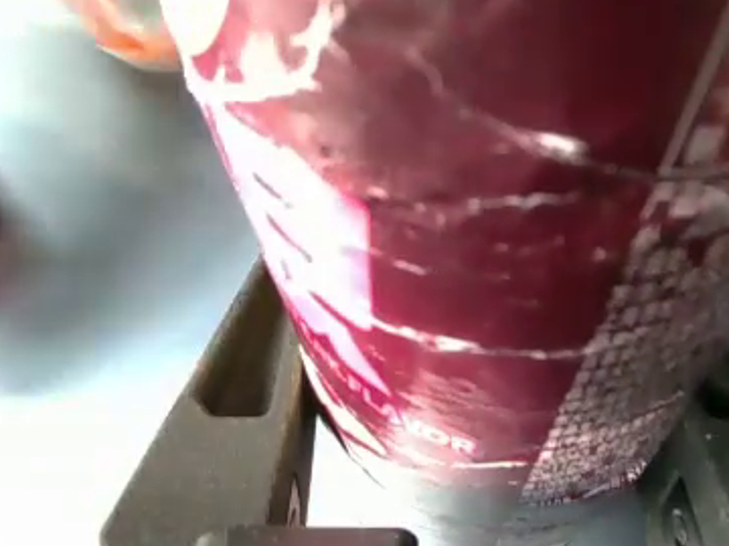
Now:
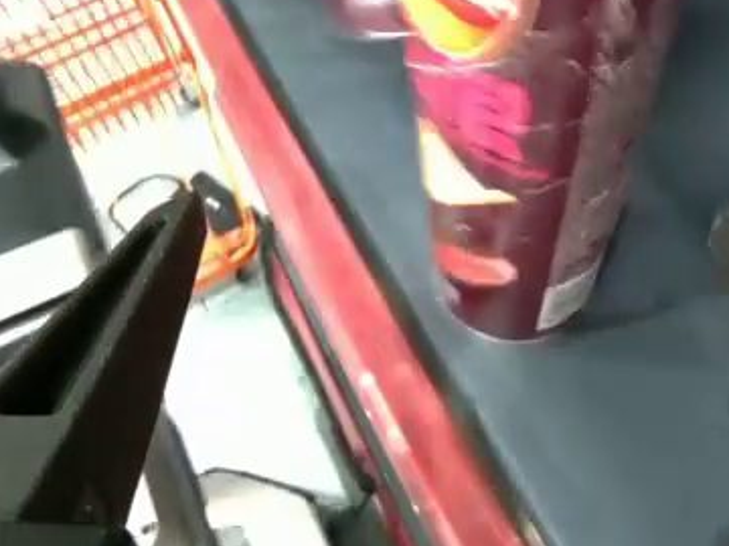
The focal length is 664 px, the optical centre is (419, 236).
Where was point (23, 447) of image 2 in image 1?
on the gripper
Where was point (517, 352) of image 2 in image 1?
out of view
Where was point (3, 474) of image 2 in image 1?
on the gripper
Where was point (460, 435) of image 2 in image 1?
out of view
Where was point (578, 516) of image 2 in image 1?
out of view
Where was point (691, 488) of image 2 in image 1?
out of view
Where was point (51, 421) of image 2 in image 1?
on the gripper
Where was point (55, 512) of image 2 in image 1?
on the gripper
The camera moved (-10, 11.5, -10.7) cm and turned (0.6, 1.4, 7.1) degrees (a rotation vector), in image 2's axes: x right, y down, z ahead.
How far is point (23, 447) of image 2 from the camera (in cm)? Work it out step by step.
In image 1: it moves with the camera, so can't triangulate
Depth ~ 7.1 cm
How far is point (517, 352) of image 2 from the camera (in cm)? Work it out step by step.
In image 1: out of view, so can't triangulate
Depth ~ 24.5 cm
